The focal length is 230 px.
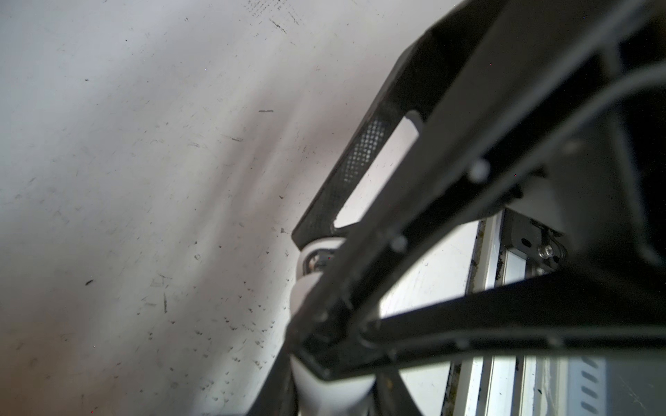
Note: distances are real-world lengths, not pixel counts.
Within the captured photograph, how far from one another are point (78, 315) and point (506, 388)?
30.4 centimetres

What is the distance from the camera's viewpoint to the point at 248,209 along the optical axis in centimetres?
18.0

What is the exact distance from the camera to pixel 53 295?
5.55 inches

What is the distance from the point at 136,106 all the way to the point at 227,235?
0.12 meters

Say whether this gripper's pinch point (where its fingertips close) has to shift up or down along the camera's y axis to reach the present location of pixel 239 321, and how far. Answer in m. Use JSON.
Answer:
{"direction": "down", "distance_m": 0.024}

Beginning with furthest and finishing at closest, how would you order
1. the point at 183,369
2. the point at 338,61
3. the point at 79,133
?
1. the point at 338,61
2. the point at 79,133
3. the point at 183,369

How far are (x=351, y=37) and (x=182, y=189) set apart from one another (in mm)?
221

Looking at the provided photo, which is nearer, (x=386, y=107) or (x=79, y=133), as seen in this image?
(x=386, y=107)

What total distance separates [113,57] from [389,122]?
242mm

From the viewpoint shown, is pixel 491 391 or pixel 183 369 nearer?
pixel 183 369

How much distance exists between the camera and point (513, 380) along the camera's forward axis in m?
0.19

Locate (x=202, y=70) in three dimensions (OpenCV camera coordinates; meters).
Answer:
(-0.112, -0.108, 0.204)

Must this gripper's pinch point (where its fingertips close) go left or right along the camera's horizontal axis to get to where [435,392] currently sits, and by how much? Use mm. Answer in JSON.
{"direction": "right", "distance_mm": 78}

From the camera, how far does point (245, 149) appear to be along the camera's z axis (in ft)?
0.63

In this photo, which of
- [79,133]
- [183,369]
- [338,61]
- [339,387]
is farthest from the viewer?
[338,61]

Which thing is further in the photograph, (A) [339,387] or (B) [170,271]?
(B) [170,271]

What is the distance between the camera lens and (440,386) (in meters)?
0.18

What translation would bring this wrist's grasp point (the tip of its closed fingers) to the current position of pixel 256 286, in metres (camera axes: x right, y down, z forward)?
(-0.053, 0.005, 0.072)

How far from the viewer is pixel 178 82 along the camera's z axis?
0.20 meters

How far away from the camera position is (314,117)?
215 mm

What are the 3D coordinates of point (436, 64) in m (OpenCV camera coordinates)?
(0.034, -0.042, 0.076)

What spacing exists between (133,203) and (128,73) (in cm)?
10.4

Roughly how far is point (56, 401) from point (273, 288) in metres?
0.12

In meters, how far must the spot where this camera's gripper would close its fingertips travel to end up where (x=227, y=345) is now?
0.10

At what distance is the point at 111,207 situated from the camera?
160 millimetres

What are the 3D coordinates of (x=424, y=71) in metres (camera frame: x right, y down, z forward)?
(0.030, -0.040, 0.075)

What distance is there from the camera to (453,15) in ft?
0.21
